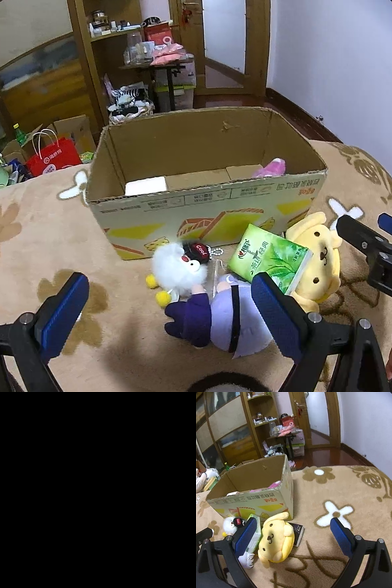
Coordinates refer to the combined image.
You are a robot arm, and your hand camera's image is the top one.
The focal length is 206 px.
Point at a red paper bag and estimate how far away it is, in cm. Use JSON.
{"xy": [53, 159], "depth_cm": 76.5}
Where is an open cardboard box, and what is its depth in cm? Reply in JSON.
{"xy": [206, 203], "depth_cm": 17.6}
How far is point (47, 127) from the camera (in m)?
0.97
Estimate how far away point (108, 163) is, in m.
0.24
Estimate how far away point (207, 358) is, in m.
0.17
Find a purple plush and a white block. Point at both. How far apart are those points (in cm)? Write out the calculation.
Purple plush: pixel (226, 319), depth ≈ 15.0 cm
White block: pixel (145, 185), depth ≈ 24.1 cm
Gap in the image plane ≈ 14.4 cm
Depth gap = 24.1 - 15.0 = 9.1 cm
Total distance = √(gap in the image plane² + depth gap²) = √(14.4² + 9.1²) = 17.0 cm
